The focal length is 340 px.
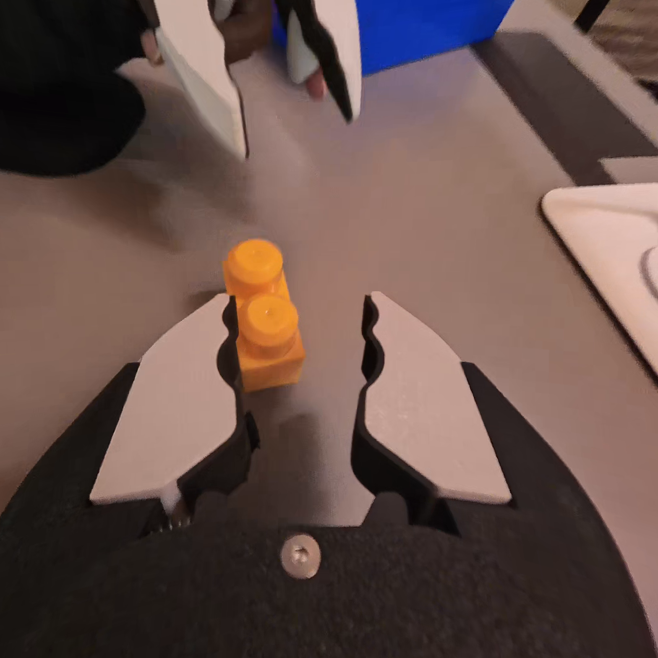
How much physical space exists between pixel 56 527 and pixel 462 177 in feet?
1.12

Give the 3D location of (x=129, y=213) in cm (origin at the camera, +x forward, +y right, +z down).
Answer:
(22.3, -14.1, -8.1)

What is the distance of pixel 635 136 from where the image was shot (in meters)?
0.38

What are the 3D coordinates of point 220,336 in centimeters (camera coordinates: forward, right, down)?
(9.8, -3.3, 0.2)

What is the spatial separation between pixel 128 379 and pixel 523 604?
0.285 feet

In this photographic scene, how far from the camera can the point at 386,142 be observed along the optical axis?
308 mm

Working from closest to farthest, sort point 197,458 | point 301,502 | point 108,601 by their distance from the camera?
point 108,601
point 197,458
point 301,502

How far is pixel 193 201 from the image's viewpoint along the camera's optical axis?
239 millimetres

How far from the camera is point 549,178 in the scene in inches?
12.72

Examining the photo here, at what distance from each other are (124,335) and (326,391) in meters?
0.12

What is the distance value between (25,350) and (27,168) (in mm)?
141

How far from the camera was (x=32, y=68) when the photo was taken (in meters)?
0.21

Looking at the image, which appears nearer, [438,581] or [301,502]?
[438,581]

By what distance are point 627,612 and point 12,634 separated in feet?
0.28

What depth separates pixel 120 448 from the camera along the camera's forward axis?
6.6cm

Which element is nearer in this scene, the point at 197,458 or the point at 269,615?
the point at 269,615

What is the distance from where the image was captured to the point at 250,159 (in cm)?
26.8

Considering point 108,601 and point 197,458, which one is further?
point 197,458

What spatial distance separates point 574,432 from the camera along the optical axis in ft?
0.70

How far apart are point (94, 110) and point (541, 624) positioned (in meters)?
0.35

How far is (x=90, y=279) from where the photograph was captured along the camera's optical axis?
0.644ft

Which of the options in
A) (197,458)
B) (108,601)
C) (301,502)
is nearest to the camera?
(108,601)

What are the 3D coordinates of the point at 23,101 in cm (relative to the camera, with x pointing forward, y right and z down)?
(23.2, -23.3, -17.3)
